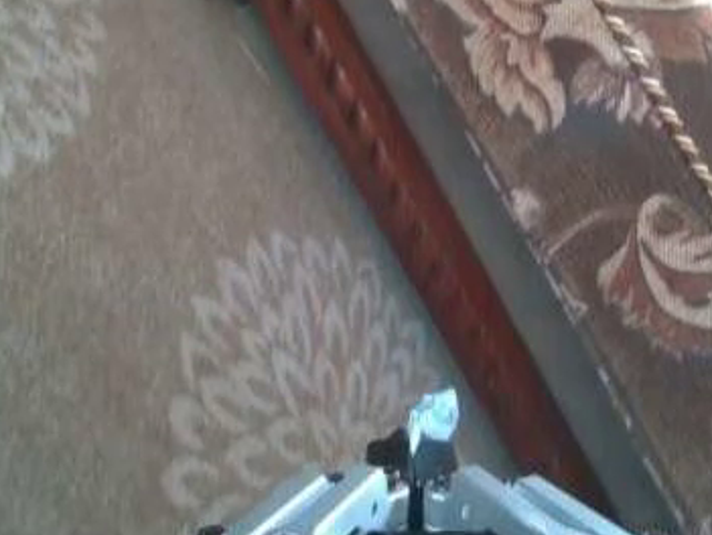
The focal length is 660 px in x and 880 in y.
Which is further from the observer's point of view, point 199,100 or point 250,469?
point 199,100

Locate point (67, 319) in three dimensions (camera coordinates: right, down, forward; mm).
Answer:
(-245, 32, 574)

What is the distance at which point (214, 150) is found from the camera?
0.74 m

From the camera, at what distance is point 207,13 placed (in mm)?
795

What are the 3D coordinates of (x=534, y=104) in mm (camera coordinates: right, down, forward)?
(156, -107, 569)

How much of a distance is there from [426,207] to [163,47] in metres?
0.32

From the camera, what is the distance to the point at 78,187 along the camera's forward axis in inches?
24.23

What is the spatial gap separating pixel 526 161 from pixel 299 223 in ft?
1.00

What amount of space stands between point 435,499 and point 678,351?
0.50 metres

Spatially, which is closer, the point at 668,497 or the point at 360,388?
the point at 668,497

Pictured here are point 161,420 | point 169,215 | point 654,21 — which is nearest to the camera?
point 654,21

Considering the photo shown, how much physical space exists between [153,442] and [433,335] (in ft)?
1.39

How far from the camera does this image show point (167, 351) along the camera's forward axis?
629 mm

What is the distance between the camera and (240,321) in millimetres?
696

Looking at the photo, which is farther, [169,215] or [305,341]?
[305,341]

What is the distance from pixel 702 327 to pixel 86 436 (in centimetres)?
54.0

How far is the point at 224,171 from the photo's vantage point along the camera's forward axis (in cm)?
73.9

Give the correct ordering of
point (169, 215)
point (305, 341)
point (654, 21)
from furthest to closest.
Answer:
point (305, 341) → point (169, 215) → point (654, 21)

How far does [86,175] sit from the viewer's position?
0.62 meters

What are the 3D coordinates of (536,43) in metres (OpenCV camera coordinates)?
(0.154, -0.143, 0.553)

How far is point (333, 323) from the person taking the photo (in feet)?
2.59

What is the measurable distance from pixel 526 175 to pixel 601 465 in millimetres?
331

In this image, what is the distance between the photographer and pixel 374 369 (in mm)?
811
